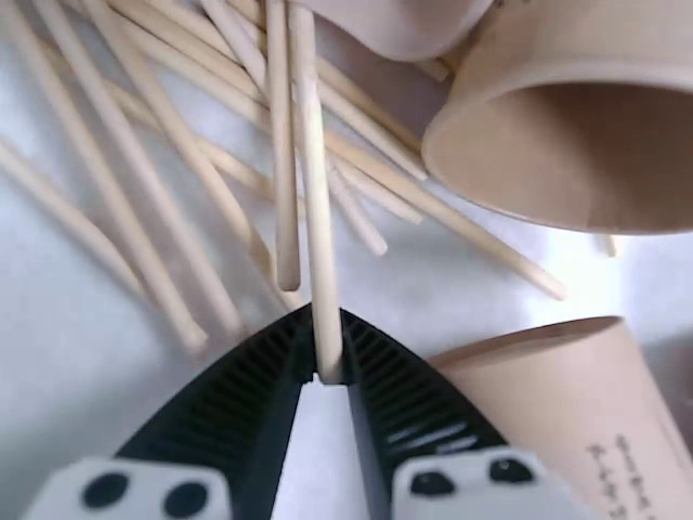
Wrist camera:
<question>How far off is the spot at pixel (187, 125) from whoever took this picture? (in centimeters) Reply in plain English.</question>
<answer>Its depth is about 13.8 centimeters.</answer>
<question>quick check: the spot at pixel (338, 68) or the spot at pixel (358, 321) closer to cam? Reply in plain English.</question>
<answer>The spot at pixel (358, 321) is nearer.</answer>
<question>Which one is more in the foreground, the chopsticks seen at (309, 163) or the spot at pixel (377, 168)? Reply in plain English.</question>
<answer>Closer: the chopsticks seen at (309, 163)</answer>
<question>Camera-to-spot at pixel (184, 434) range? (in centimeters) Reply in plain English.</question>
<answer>That's 8.8 centimeters.</answer>
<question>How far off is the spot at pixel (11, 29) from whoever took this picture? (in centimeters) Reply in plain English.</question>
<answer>Roughly 12.9 centimeters from the viewpoint.</answer>
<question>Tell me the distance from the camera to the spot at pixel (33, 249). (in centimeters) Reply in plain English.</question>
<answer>I'd estimate 12.9 centimeters.</answer>
